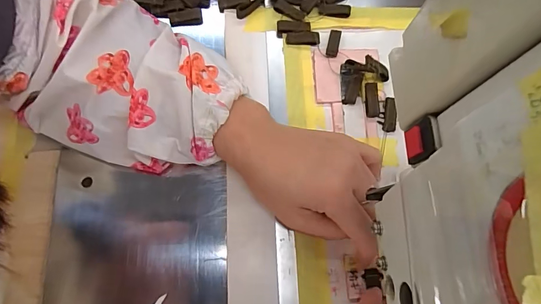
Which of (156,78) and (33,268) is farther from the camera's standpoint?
(33,268)

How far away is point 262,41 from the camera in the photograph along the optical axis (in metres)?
0.33

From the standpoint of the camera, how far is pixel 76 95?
0.805 feet

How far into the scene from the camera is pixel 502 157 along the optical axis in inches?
3.69

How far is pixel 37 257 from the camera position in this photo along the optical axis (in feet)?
0.92

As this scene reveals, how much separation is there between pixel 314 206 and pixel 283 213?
27 mm

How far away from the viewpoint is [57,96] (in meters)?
0.25

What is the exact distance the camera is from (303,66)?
12.52 inches

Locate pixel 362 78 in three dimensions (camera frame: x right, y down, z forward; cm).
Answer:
(7.7, -6.2, 30.7)

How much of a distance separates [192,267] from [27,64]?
6.99 inches

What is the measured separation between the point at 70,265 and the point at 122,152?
0.385 ft

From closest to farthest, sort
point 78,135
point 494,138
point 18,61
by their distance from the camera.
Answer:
point 494,138
point 18,61
point 78,135

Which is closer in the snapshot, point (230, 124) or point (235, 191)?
point (230, 124)

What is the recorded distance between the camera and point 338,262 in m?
0.27

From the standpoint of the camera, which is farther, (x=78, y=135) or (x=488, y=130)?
(x=78, y=135)

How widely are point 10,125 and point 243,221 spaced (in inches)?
8.28

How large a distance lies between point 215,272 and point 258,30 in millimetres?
209

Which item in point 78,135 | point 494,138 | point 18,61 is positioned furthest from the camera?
point 78,135

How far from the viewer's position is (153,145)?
0.25m

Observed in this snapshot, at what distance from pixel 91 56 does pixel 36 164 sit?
0.12 m

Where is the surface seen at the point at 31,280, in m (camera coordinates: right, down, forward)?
(-0.179, 0.097, 0.273)

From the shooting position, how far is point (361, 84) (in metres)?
0.31

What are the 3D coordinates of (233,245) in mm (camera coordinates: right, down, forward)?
(-27, 70, 272)
